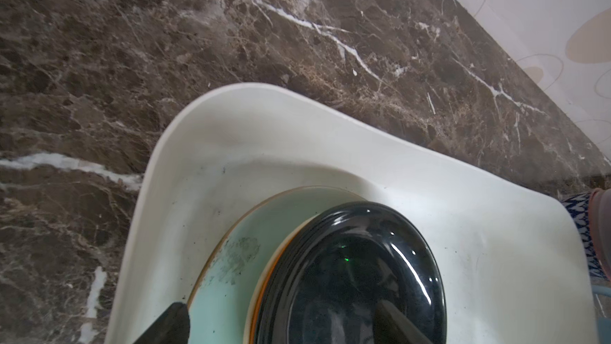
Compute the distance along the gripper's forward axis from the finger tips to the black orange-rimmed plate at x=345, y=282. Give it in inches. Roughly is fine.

~2 inches

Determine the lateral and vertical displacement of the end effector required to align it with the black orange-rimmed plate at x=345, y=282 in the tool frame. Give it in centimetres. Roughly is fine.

right 5 centimetres, down 4 centimetres

